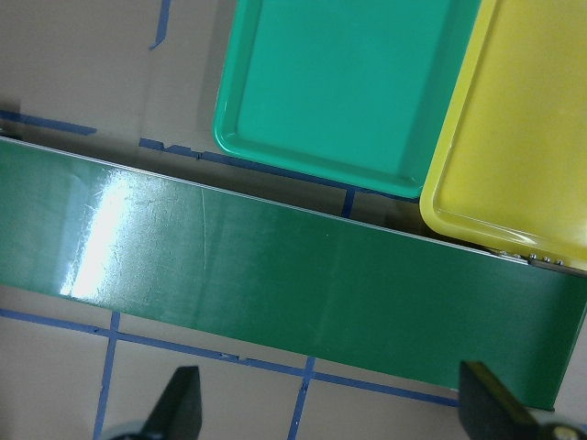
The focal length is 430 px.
less depth (the spot at column 273, row 395 vs the spot at column 363, row 278) ... The spot at column 363, row 278
the spot at column 437, row 280 distance from lens ... 17.1 inches
viewer distance to the spot at column 116, row 189 ... 16.8 inches
